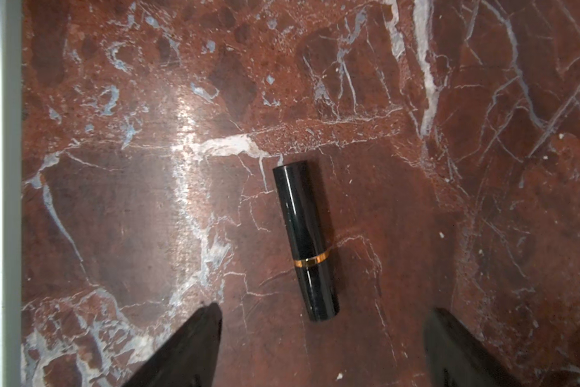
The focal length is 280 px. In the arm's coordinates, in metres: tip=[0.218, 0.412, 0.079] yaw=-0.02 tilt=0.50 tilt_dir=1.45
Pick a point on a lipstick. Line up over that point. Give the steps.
Lipstick: pixel (305, 242)
Spot straight below the gripper: (316, 269)
Gap right in the picture ≈ -0.005 m
Gap up in the picture ≈ 0.013 m
Picture right, in the arm's axes = (cos(yaw), sin(yaw)) = (cos(-0.02), sin(-0.02)) = (1.000, -0.020)
Picture up, in the arm's axes = (-sin(yaw), cos(yaw)) = (0.020, 1.000)
Move = gap right * picture right + gap up * picture up = -0.005 * (1.000, -0.020) + 0.013 * (0.020, 1.000) = (-0.005, 0.013) m
Target = tip + move = (0.218, 0.412) + (-0.005, 0.013) = (0.213, 0.425) m
Length of the move = sqrt((-0.005)^2 + 0.013^2) = 0.014 m
Lined up to begin with (within 0.02 m)? 0.014 < 0.02, so yes
